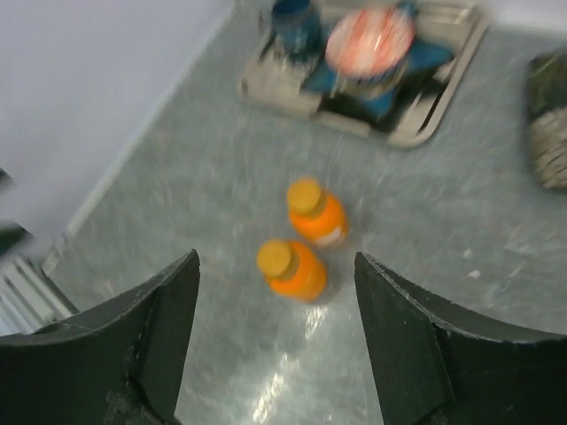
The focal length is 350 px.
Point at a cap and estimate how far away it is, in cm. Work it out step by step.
Location: (306, 192)
Opposite edges: (296, 211), (312, 179)
Size in the image = √((312 − 296)² + (211 − 179)²) = 36 px
True size ≈ 3.9 cm
Distance = focal length × true size ÷ size in the image = 350 × 3.9 ÷ 36 = 37.9 cm
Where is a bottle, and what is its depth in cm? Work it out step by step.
Location: (294, 274)
Opposite edges: (271, 289), (310, 250)
Size in the image = √((310 − 271)² + (289 − 250)²) = 55 px
True size ≈ 6.1 cm
Distance = focal length × true size ÷ size in the image = 350 × 6.1 ÷ 55 = 38.8 cm
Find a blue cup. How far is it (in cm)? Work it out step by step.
Location: (296, 19)
Opposite edges: (274, 30), (321, 30)
Size in the image = 321 − 274 = 47 px
True size ≈ 8.0 cm
Distance = focal length × true size ÷ size in the image = 350 × 8.0 ÷ 47 = 59.6 cm
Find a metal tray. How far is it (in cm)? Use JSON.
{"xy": [268, 83], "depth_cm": 60.4}
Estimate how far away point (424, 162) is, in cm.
46.3
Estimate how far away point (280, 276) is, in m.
0.35
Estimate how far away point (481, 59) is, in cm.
48.9
